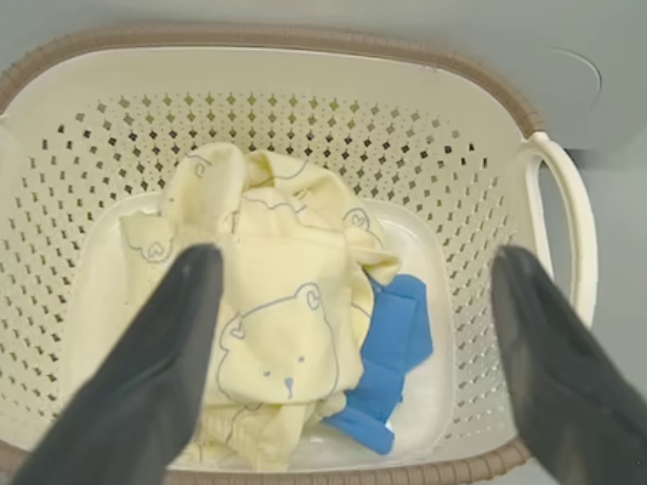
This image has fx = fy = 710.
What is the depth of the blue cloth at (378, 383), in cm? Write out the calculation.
Actual span ≈ 9.9 cm
Edge pixels: (358, 443), (414, 278)
Span in pixels = √((414 − 358)² + (443 − 278)²) = 174 px
Distance from the camera = focal length × actual span ÷ span in pixels = 710 × 9.9 ÷ 174 = 40.4 cm
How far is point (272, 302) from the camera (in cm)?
33.5
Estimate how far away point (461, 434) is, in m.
0.386
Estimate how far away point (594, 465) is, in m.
0.074
